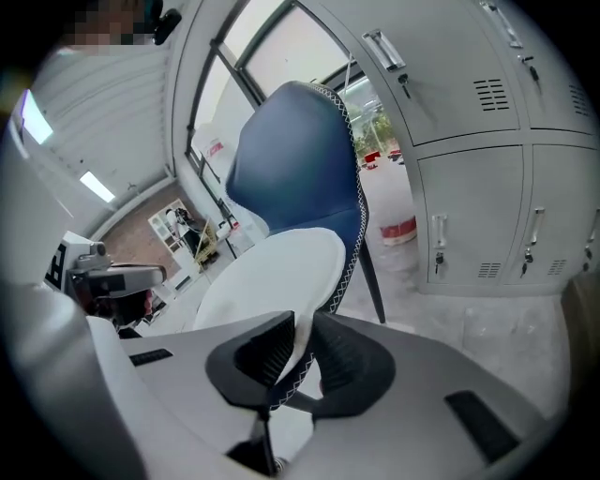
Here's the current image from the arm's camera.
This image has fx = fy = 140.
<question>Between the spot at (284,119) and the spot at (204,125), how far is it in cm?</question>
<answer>109.6</answer>
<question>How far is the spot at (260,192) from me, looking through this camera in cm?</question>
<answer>44.8</answer>
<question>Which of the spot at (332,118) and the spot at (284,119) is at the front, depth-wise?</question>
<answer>spot at (332,118)</answer>
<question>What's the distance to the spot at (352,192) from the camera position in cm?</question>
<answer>30.2</answer>
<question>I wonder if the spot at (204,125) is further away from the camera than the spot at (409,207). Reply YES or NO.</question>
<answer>YES</answer>
